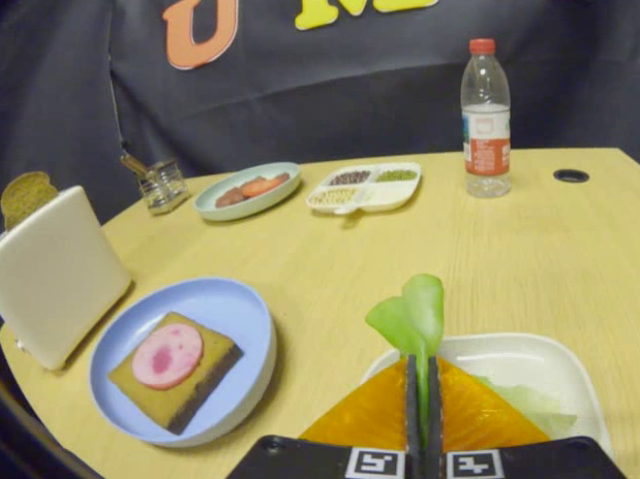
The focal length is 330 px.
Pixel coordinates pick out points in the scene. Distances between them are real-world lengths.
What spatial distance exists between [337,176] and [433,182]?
170 millimetres

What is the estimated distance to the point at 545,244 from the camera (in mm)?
283

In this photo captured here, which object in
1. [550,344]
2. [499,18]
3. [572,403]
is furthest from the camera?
[499,18]

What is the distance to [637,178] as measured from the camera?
32.8 cm

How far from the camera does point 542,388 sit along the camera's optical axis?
15.0 centimetres

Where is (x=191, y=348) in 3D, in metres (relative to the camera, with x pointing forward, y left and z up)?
(0.250, 0.116, -0.102)

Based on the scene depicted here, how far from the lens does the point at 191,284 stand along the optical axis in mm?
333

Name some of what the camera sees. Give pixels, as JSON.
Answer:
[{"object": "water bottle", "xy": [485, 123]}, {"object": "white toaster", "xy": [51, 273]}, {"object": "pink ham round", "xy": [168, 355]}, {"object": "small glass jar", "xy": [162, 183]}, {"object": "green plate", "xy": [248, 191]}, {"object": "brown bread slice", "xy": [25, 196]}]

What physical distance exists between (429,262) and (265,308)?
0.167 meters

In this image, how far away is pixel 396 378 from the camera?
12.4 centimetres

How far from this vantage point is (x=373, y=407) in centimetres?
10.2

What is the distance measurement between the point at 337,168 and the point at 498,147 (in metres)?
0.333

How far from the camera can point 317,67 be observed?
696mm

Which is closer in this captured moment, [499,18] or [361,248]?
[361,248]

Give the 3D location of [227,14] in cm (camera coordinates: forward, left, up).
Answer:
(69.3, 33.8, 67.6)

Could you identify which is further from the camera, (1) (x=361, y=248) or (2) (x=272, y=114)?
(2) (x=272, y=114)

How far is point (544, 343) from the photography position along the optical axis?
170mm

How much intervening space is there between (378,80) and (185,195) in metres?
0.525
